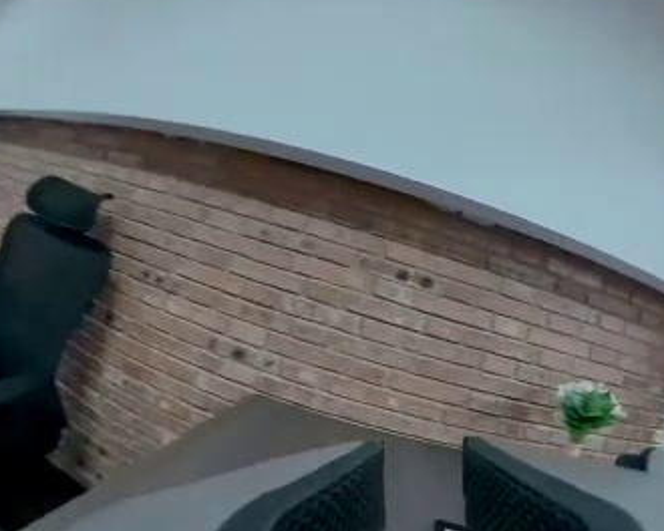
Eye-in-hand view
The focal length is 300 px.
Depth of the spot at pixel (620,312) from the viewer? Relative to the camera, the spot at pixel (620,312) sits at a depth of 70.9 centimetres.
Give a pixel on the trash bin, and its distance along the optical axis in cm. I don't see the trash bin anywhere in the frame.
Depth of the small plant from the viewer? Measured from the camera, the small plant is 49.9 centimetres away.
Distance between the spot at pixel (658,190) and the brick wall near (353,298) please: A string stretched from the spot at pixel (658,190) to the brick wall near (353,298) would measure 108.9 centimetres.
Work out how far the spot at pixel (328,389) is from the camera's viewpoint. The distance between the camera and the spot at pixel (328,389) comes out to 83.4 centimetres.
